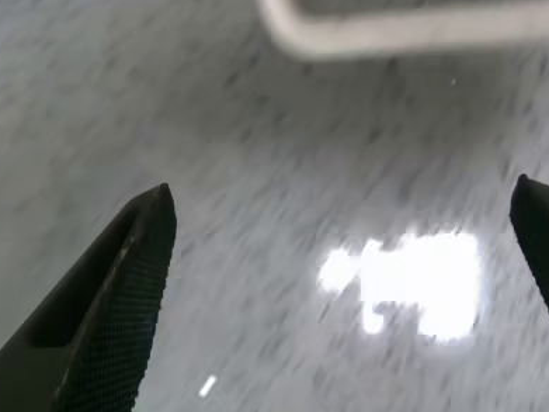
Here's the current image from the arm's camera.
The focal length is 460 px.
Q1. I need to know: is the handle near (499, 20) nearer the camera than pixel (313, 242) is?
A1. Yes

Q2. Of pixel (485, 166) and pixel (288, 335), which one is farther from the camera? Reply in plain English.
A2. Pixel (288, 335) is the more distant one.

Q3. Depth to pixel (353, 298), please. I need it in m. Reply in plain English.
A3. Estimated at 0.19 m.

